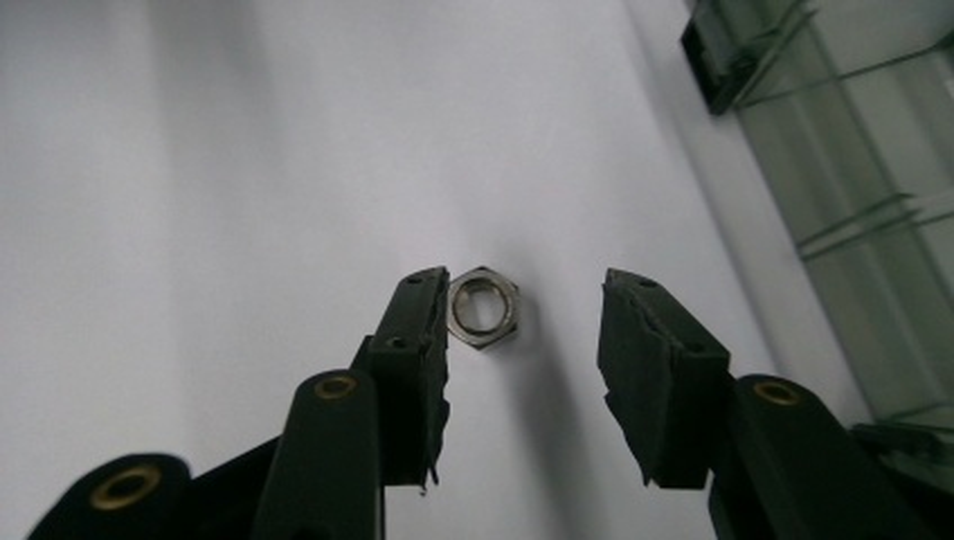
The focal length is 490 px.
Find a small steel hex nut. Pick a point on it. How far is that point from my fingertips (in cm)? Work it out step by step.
Where the fingertips would meet: at (514, 298), depth ≈ 11.2 cm
Small steel hex nut: at (482, 280), depth ≈ 13.7 cm
Ahead = object depth - fingertip depth = 13.7 - 11.2 = 2.5 cm
Right of the fingertips ≈ -0.7 cm
Down from the fingertips ≈ -0.4 cm
Total distance = √(ahead² + right² + down²) = √(2.5² + (-0.7)² + (-0.4)²) = 2.6 cm
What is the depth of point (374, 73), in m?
0.165
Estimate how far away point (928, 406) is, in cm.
10.4
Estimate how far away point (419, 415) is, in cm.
7.2
